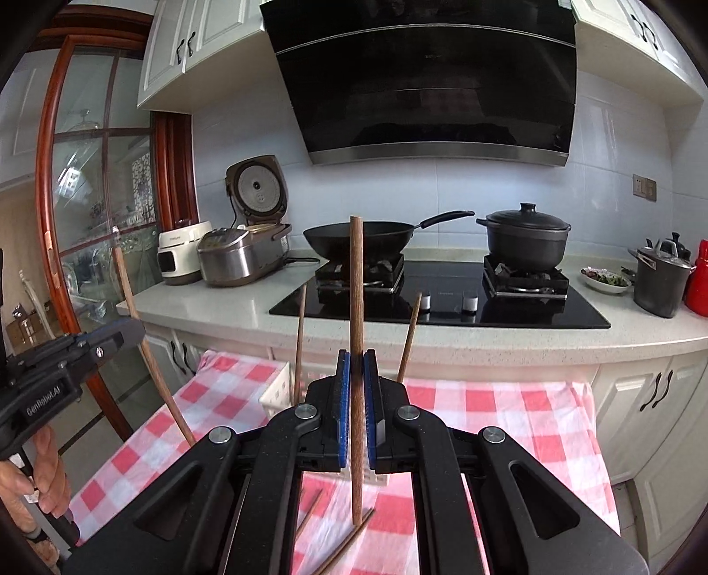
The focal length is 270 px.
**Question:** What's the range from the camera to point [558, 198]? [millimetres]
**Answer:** 768 millimetres

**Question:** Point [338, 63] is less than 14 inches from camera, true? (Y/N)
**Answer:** N

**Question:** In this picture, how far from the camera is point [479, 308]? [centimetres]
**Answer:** 56.1 centimetres

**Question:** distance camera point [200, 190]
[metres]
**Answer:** 1.190 metres

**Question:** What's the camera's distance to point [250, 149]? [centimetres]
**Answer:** 103.5 centimetres

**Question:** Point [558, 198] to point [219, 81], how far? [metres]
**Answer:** 1.416 metres

